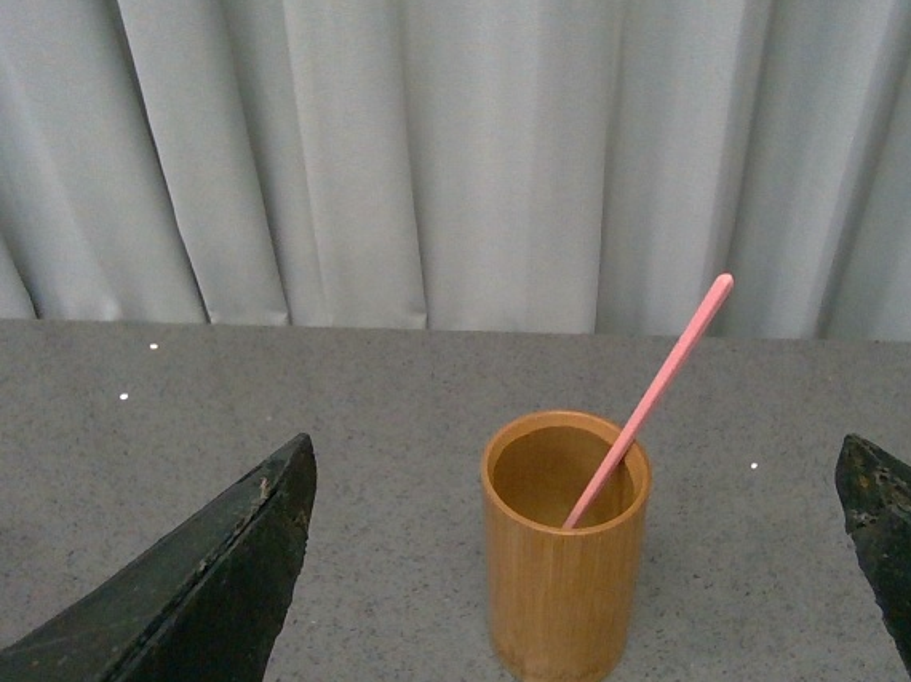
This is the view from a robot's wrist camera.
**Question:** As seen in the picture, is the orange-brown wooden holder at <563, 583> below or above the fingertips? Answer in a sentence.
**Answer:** The orange-brown wooden holder at <563, 583> appears below the fingertips in the picture.

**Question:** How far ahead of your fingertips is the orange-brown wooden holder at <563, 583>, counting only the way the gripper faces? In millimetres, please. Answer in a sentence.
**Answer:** In the pointing direction, the distance still to close between the jaws and the orange-brown wooden holder at <563, 583> is 114 millimetres.

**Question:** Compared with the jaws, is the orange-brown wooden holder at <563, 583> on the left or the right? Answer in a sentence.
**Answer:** With respect to the fingers, the orange-brown wooden holder at <563, 583> is located on the right.

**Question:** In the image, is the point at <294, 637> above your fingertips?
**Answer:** No.

